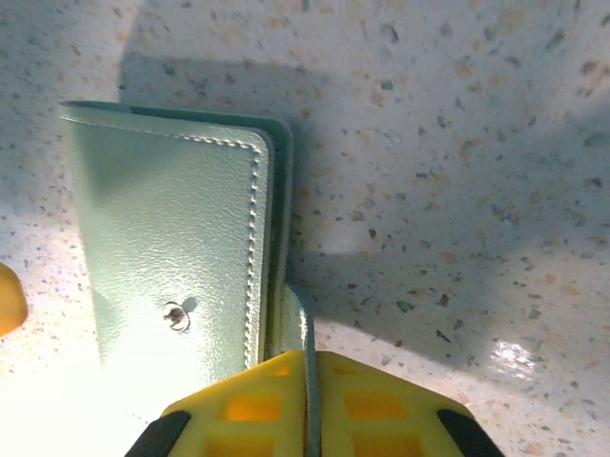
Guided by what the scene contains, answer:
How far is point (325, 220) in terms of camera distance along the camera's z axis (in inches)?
3.92

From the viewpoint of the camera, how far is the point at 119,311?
12.0 centimetres

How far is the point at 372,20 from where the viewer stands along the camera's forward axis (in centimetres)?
8.1

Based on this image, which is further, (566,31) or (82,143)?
(82,143)

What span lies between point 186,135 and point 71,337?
0.13 m

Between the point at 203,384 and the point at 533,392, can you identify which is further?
the point at 203,384

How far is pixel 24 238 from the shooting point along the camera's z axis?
16.3cm

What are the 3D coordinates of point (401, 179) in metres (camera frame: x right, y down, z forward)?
(0.023, -0.013, 0.088)

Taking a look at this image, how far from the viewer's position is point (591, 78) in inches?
2.71

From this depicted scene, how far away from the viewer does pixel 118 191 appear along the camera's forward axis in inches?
4.08

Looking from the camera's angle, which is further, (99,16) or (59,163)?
(59,163)

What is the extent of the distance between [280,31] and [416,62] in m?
0.03

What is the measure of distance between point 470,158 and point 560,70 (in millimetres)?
22

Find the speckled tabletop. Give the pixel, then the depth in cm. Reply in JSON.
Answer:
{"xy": [457, 143], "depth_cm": 8.1}

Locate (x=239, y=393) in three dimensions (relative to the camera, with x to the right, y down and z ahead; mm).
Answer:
(-13, 30, 70)

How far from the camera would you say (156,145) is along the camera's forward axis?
9.3cm

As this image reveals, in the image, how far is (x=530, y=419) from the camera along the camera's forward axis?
9.2 cm

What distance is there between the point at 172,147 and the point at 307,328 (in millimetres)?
55
